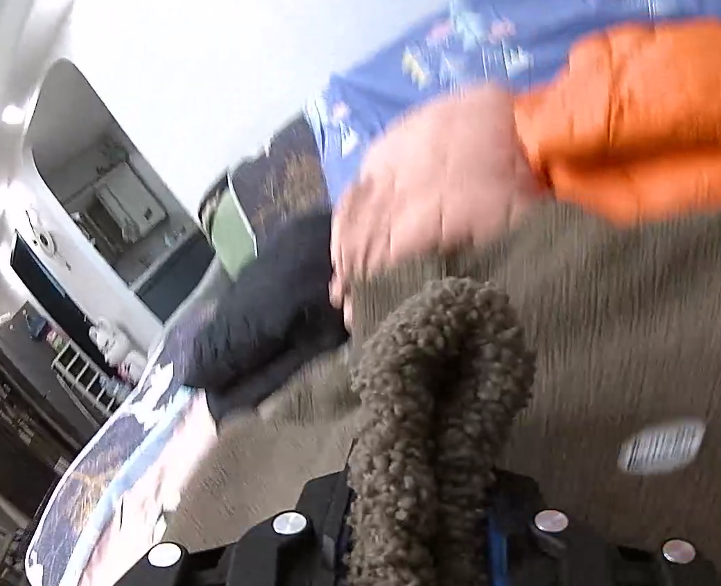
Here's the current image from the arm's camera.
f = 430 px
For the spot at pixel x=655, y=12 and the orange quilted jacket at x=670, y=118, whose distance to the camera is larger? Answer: It would be the spot at pixel x=655, y=12.
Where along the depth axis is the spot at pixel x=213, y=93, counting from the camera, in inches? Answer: Somewhere near 62.5 in.
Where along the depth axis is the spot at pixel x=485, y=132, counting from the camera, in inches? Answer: 15.1 in from the camera.
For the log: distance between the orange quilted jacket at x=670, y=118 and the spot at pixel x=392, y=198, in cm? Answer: Around 25.0 cm, point to point.
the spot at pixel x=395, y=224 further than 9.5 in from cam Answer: yes
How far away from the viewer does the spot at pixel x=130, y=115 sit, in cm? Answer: Roughly 179.3 cm.
